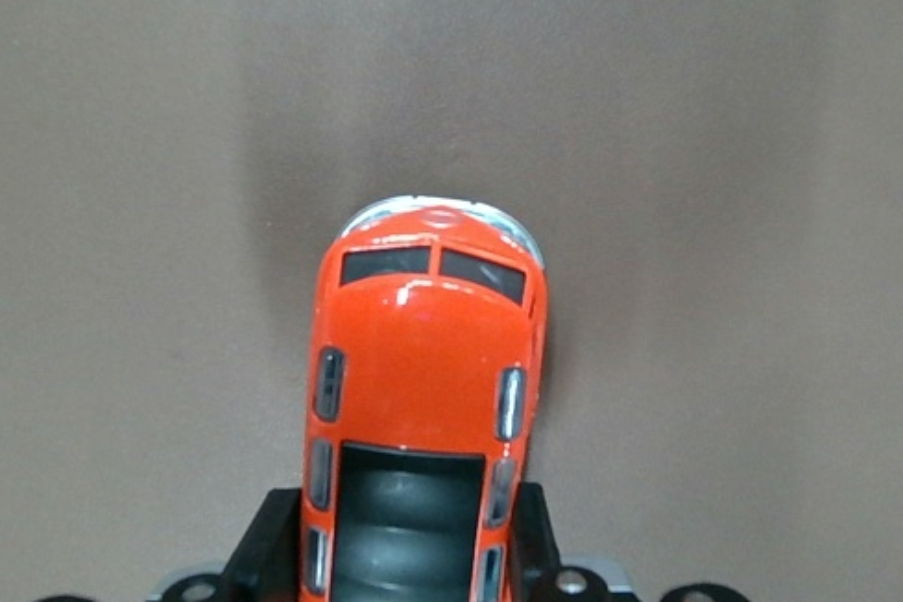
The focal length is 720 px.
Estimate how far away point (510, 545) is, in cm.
14.2
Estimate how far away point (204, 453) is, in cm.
18.9
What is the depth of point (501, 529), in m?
0.14
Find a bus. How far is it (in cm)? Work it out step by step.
Position in the image: (431, 300)
Endpoints: (306, 438), (525, 454)
Size in pixels = √((525 - 306)² + (454 - 438)²) = 220 px
Physical size ≈ 4.3 cm
Distance from the camera = focal length × physical size / size in pixels = 720 × 4.3 / 220 = 14.1 cm
